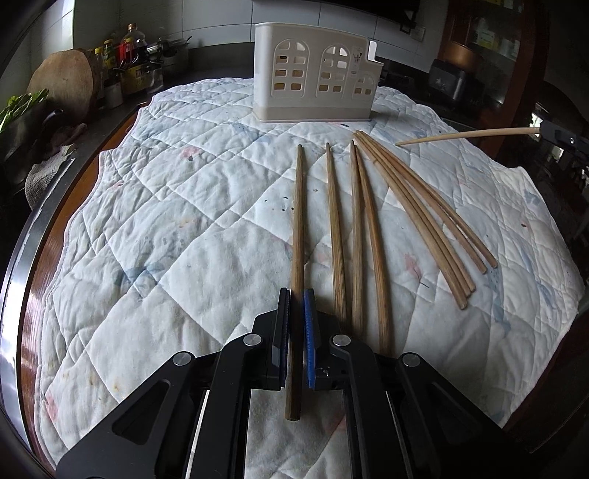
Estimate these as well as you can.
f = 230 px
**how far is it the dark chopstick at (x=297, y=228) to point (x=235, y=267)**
5.0 cm.

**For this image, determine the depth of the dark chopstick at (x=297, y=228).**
15.7 cm.

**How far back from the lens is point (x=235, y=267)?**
13.6 cm.

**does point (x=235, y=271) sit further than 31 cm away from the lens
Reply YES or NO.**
NO.

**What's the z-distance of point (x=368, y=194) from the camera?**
18.5 cm.

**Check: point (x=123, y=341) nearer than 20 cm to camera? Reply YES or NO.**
YES.

